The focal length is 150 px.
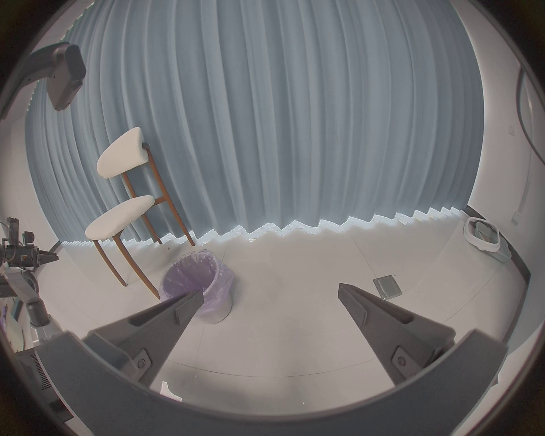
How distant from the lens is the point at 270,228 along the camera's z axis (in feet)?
3.400

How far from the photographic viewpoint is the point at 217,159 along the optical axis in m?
0.755

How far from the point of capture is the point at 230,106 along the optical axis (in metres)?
0.582

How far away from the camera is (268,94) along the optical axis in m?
0.563

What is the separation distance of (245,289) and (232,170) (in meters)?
0.602

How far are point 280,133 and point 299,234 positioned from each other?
2.013 feet

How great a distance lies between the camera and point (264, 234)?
0.994m

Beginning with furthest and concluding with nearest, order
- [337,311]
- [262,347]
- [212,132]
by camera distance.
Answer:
[212,132]
[337,311]
[262,347]

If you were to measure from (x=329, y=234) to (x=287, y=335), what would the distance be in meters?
0.643

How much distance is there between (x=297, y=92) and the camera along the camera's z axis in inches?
22.82

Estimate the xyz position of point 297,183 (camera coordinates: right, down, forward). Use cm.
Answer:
(14.7, -20.3, 83.9)

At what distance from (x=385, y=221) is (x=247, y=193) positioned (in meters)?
1.024

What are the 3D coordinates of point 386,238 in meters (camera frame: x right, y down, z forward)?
(0.745, 0.127, 0.803)

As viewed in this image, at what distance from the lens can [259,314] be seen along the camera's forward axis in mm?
540

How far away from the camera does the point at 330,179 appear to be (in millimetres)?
798

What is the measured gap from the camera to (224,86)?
20.28 inches

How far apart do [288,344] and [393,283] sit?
0.553 meters

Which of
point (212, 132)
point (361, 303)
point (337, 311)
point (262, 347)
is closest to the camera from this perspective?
point (361, 303)

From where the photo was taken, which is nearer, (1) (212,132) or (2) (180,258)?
(2) (180,258)

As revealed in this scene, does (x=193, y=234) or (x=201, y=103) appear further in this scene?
(x=193, y=234)

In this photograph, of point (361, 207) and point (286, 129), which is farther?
point (361, 207)

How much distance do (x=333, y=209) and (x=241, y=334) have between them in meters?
0.843

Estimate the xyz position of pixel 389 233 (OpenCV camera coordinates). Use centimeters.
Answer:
(79.1, 10.4, 83.2)
